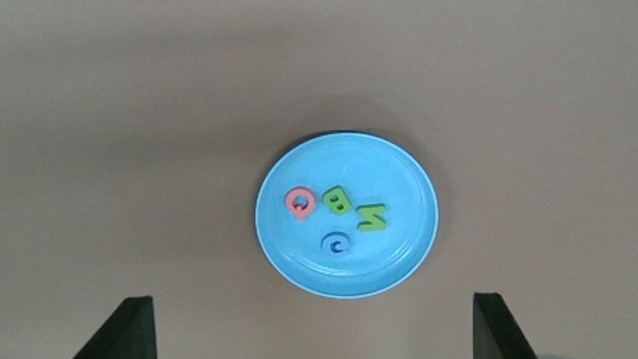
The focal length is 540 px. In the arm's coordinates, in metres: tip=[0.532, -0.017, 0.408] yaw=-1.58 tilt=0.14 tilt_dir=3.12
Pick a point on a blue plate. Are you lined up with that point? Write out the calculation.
Blue plate: pixel (348, 210)
Where the gripper would land: (335, 62)
Gap right in the picture: about 0.013 m
Gap up in the picture: about -0.164 m
Picture right, in the arm's axes = (cos(yaw), sin(yaw)) = (cos(-1.58), sin(-1.58)) = (-0.009, -1.000)
Picture up, in the arm's axes = (-sin(yaw), cos(yaw)) = (1.000, -0.009)
Move = gap right * picture right + gap up * picture up = 0.013 * (-0.009, -1.000) + (-0.164) * (1.000, -0.009) = (-0.164, -0.012) m
Target = tip + move = (0.532, -0.017) + (-0.164, -0.012) = (0.368, -0.029) m
Length of the move = sqrt((-0.164)^2 + (-0.012)^2) = 0.164 m
Lined up (within 0.02 m)? 0.164 >= 0.02, so no
